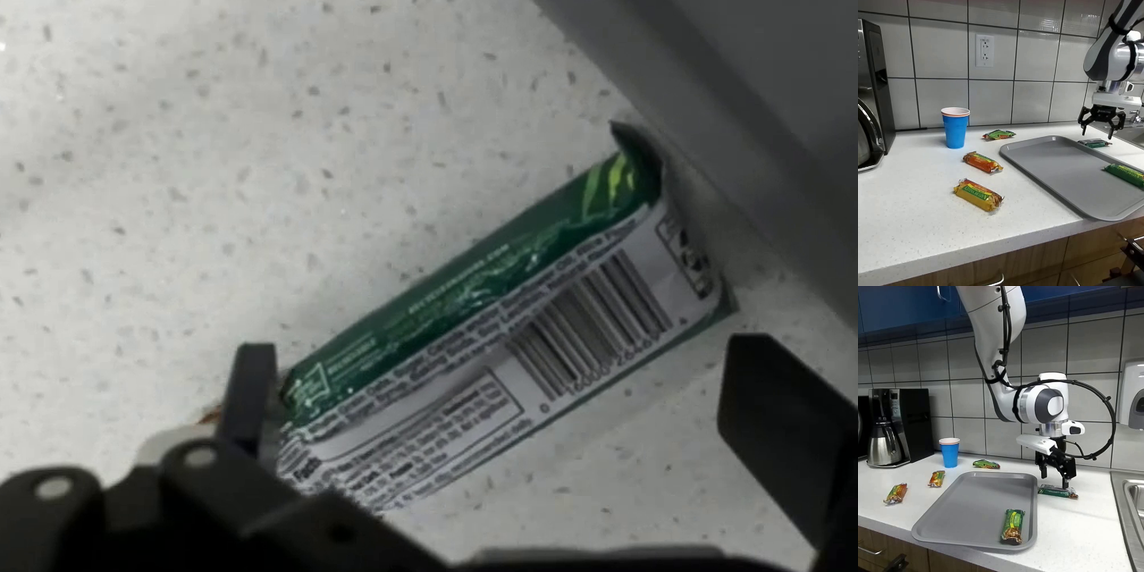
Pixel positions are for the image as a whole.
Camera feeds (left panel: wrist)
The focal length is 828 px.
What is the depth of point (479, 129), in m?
0.183
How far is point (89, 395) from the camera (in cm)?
20.8
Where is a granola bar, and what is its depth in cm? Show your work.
Location: (485, 344)
Edge pixels: (440, 268), (545, 426)
Span in pixels = √((545 - 440)² + (426 - 268)²) = 190 px
Actual span ≈ 4.4 cm
Depth = focal length × actual span / span in pixels = 828 × 4.4 / 190 = 19.2 cm
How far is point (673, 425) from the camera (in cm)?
21.8
